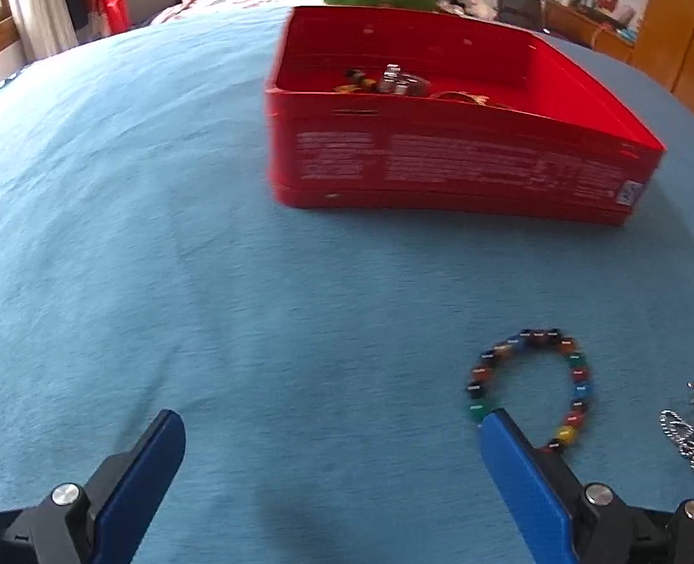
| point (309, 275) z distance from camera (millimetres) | 183 |
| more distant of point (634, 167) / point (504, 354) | point (634, 167) |
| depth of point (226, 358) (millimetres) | 153 |
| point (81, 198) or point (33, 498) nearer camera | point (33, 498) |
